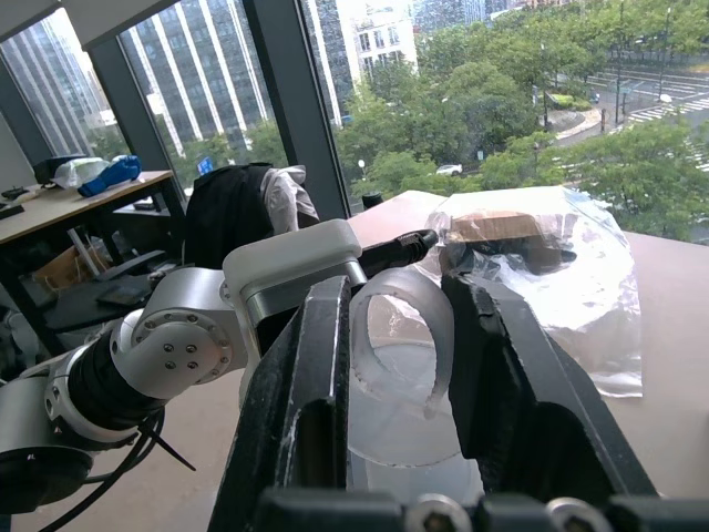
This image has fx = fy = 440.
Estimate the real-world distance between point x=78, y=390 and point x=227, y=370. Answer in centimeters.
9.0 centimetres

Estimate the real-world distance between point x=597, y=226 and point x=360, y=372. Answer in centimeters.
50.7 centimetres

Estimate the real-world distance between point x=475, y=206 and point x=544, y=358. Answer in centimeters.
53.7 centimetres

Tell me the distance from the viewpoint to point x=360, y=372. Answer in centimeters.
11.0 centimetres

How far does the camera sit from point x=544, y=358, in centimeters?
6.7 centimetres

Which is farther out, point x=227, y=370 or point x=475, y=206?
Point x=475, y=206

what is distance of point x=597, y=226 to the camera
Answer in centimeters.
51.7 centimetres

